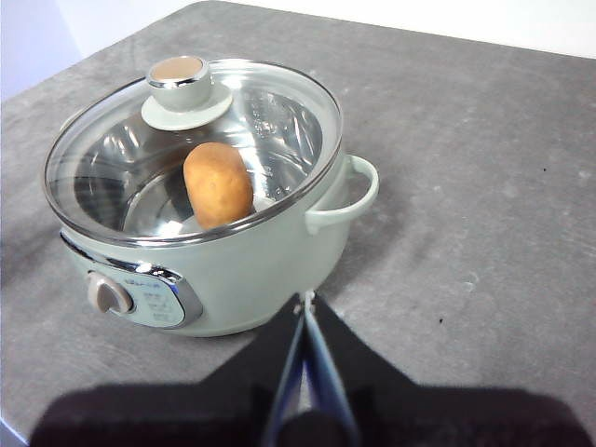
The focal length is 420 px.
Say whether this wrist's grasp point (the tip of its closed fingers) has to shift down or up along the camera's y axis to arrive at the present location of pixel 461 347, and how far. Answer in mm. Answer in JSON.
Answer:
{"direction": "down", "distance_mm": 75}

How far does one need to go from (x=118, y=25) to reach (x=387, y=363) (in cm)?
132.2

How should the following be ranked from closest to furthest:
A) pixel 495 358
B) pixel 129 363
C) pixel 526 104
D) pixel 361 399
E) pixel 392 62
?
1. pixel 361 399
2. pixel 495 358
3. pixel 129 363
4. pixel 526 104
5. pixel 392 62

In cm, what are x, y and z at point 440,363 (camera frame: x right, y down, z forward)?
(10.7, 11.2, 33.3)

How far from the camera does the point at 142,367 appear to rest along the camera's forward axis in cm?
35.7

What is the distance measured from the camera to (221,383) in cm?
7.7

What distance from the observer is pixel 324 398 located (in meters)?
0.10

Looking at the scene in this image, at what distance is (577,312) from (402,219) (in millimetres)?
172

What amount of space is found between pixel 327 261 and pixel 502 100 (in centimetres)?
38.4

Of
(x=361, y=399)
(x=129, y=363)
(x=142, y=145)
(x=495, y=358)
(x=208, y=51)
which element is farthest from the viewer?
(x=208, y=51)

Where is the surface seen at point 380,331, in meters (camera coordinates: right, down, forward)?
(0.064, 0.092, 0.357)

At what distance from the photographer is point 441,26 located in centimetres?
71.5

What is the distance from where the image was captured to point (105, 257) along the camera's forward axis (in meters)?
0.28

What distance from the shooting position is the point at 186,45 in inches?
31.58

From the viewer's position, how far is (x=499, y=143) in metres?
0.51

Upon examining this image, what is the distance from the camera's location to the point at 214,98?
0.31 meters

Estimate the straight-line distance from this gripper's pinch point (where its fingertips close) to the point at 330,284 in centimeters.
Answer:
26.4

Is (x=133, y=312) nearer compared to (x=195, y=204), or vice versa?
(x=133, y=312)

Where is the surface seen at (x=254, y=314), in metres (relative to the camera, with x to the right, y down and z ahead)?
(-0.040, 0.072, 0.330)

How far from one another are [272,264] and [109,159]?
188 mm

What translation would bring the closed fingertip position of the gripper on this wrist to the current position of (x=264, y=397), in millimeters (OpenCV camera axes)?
(-6, 2, -67)

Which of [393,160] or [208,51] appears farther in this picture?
[208,51]

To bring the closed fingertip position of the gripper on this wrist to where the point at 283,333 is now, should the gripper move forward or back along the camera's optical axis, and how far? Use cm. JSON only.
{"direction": "back", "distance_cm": 3.4}

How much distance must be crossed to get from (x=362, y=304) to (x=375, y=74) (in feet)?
1.36

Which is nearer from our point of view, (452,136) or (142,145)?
(142,145)

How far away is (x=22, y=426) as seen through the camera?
330 mm

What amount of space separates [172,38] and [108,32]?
0.51m
